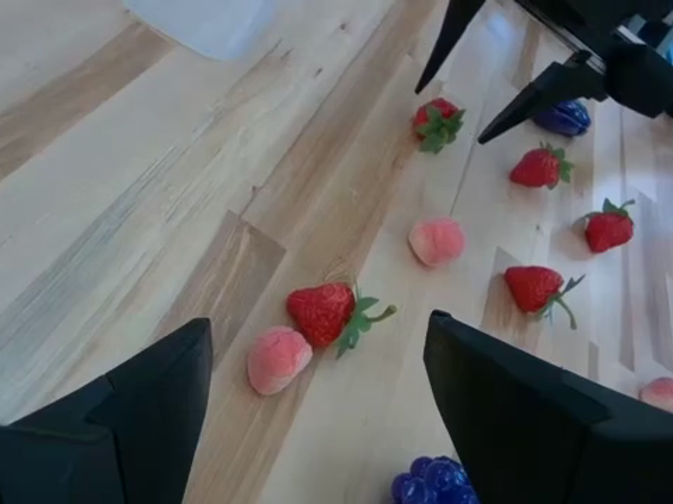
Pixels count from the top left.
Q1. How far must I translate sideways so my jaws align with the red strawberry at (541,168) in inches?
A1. 8.1 in right.

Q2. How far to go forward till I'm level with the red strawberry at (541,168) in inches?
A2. 10.7 in more.

